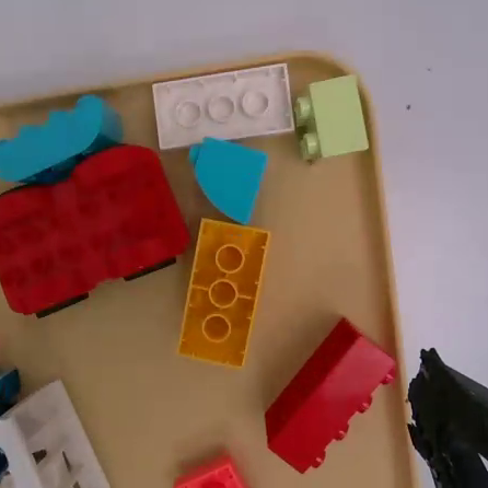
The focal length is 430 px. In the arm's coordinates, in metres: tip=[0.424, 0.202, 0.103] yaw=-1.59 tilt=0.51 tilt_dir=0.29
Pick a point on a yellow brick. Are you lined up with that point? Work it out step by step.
Yellow brick: pixel (223, 292)
Spot straight below the gripper: (239, 310)
Offset right in the picture: about -0.007 m
Offset up in the picture: about 0.008 m
Picture right, in the arm's axes = (cos(yaw), sin(yaw)) = (cos(-1.59), sin(-1.59)) = (-0.019, -1.000)
Picture up, in the arm's axes = (-sin(yaw), cos(yaw)) = (1.000, -0.019)
Move = offset right * picture right + offset up * picture up = -0.007 * (-0.019, -1.000) + 0.008 * (1.000, -0.019) = (0.008, 0.007) m
Target = tip + move = (0.424, 0.202) + (0.008, 0.007) = (0.432, 0.209) m
Distance to move = sqrt(0.008^2 + 0.007^2) = 0.011 m
Lined up (within 0.02 m)? 0.011 < 0.02, so yes
